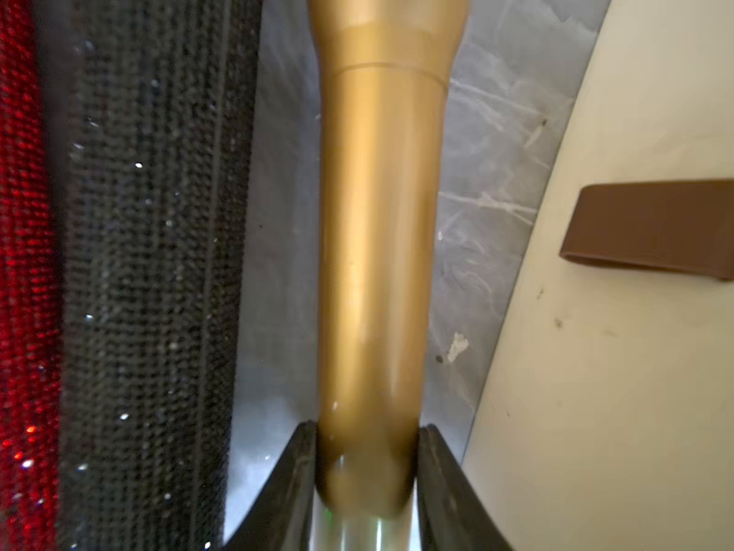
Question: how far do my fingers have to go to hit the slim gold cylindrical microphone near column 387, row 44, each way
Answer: 0.01 m to the right / 0.10 m up / 0.02 m forward

